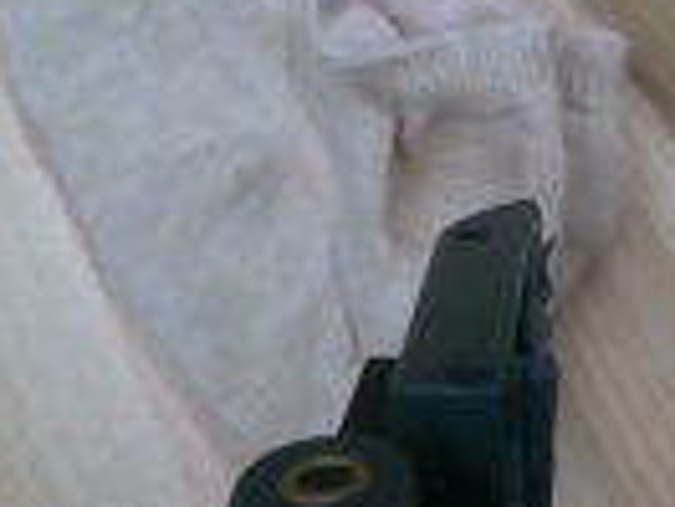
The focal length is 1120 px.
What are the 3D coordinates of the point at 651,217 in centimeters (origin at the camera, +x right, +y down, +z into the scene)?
(4.6, -0.5, 16.0)

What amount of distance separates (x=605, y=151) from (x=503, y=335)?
0.305 ft

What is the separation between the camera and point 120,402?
0.577 feet

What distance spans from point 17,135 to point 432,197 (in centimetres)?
7.1

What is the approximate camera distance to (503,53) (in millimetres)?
160

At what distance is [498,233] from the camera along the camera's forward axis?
9.4cm

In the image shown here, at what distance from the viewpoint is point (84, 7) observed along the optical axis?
0.647 ft

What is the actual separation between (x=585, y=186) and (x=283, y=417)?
0.180 ft

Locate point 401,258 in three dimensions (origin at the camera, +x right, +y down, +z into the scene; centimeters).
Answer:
(1.0, 0.1, 16.1)

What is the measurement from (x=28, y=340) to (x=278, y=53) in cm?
5.8

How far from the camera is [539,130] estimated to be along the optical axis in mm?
158

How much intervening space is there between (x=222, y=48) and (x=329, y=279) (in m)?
0.045

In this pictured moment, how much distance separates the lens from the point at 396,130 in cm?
16.5

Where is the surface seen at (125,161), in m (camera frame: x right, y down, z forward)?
(-0.032, -0.015, 0.187)

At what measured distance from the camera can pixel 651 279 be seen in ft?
0.517

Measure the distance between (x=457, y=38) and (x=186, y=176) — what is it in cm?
4.9

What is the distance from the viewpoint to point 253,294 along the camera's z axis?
6.85 inches

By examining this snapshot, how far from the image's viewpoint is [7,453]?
17.9cm
